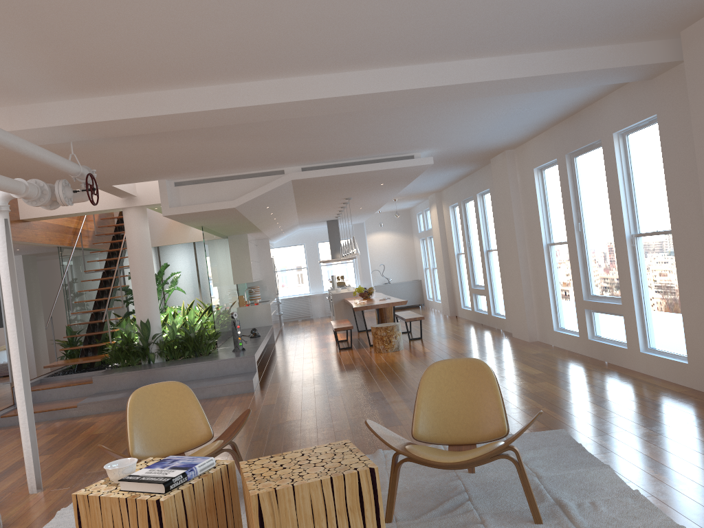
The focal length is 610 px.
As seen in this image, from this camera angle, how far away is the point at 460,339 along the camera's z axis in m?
9.58

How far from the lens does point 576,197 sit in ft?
22.8

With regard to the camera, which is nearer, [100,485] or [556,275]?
[100,485]

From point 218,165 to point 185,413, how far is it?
11.6 feet

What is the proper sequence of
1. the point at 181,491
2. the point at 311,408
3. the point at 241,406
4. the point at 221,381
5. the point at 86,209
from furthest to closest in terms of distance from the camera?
1. the point at 86,209
2. the point at 221,381
3. the point at 241,406
4. the point at 311,408
5. the point at 181,491

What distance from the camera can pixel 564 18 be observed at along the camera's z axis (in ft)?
12.9

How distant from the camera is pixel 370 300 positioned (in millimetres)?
11117

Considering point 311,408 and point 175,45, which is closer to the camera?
point 175,45

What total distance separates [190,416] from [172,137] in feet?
8.32

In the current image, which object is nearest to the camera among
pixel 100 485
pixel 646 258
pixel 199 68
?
pixel 100 485

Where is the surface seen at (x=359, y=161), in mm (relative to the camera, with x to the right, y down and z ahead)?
(92, -1310, 7769)

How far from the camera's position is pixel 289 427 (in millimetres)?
5520

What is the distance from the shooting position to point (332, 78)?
4.47 metres

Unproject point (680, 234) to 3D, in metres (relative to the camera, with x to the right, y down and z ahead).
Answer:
(2.71, -0.25, 5.03)

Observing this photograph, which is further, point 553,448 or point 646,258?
point 646,258

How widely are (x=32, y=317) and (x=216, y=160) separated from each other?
23.4ft

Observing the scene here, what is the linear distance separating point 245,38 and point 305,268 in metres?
14.1

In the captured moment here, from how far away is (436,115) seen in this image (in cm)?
585

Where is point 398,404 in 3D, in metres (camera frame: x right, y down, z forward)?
(0.45, 1.35, 5.86)

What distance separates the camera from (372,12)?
3455 millimetres

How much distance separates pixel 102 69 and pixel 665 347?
5.17 meters

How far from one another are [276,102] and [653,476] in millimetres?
3413

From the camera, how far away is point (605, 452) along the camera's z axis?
3.89 meters
